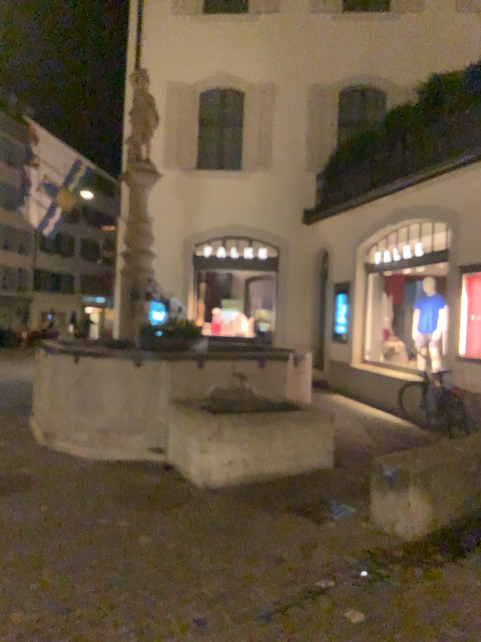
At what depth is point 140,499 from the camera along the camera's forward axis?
4.32 m

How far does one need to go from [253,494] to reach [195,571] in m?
1.36

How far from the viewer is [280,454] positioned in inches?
196

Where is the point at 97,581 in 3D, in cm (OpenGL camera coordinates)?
(-81, -154, -311)

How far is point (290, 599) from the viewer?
2957 mm

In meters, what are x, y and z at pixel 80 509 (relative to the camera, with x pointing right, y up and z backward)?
(-1.21, -1.47, -4.10)

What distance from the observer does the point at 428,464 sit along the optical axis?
3939 mm

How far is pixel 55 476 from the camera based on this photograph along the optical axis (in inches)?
184

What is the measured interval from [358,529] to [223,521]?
98 centimetres

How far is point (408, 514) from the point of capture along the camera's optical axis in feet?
12.3

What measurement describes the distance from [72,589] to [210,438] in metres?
1.94

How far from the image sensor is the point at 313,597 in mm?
2984

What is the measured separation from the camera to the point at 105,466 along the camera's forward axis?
4.93m

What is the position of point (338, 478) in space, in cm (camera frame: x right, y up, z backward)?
(89, -149, -490)

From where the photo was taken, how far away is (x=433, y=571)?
10.8ft
